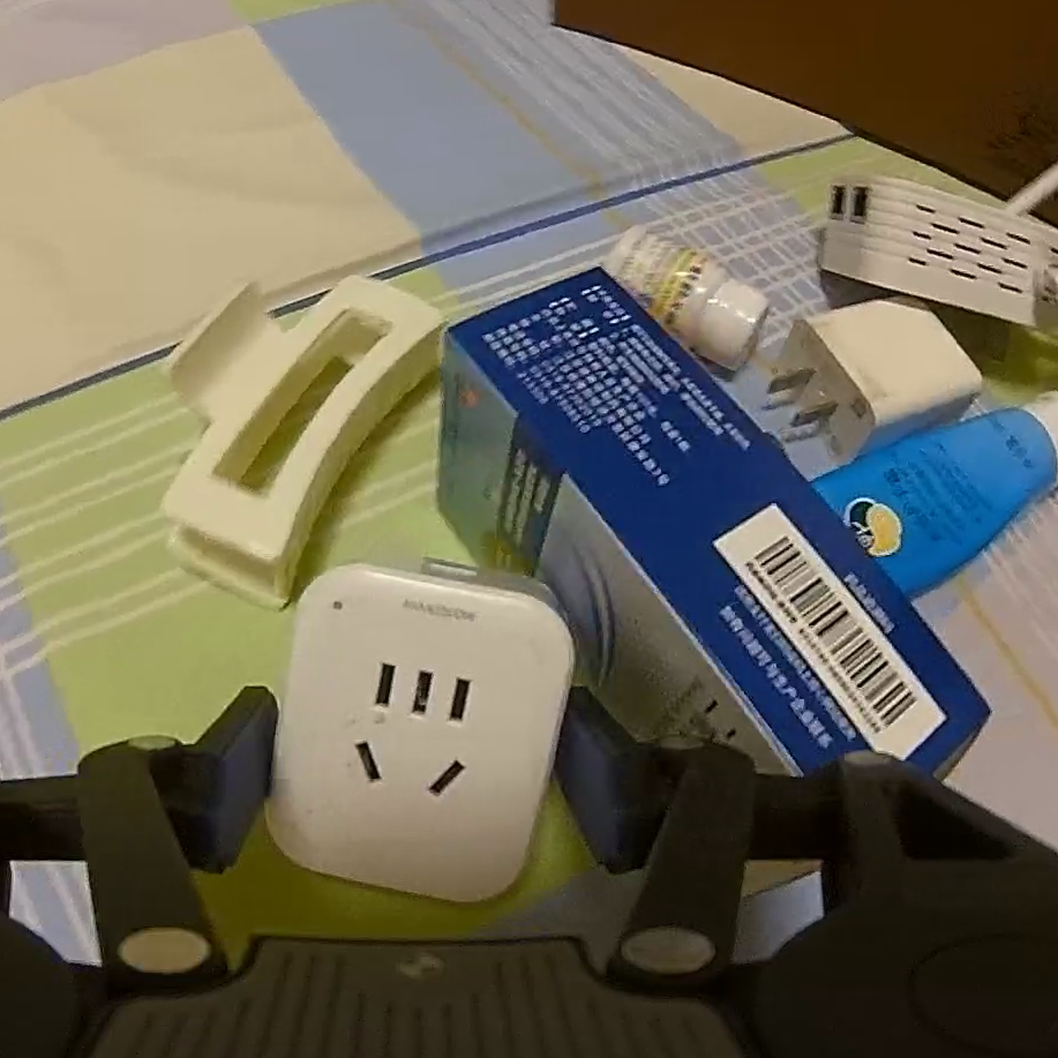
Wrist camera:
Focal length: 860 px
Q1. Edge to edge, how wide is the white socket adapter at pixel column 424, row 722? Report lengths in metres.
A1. approx. 0.044 metres

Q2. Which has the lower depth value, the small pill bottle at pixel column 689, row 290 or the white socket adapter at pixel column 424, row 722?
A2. the white socket adapter

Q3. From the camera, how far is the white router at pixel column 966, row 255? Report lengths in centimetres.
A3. approx. 20.9 centimetres

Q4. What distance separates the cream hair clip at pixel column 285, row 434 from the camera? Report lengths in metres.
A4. approx. 0.203 metres

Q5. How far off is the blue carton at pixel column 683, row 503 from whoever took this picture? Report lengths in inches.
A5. approx. 5.5 inches

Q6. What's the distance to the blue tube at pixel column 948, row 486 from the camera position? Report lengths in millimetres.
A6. approx. 200 millimetres

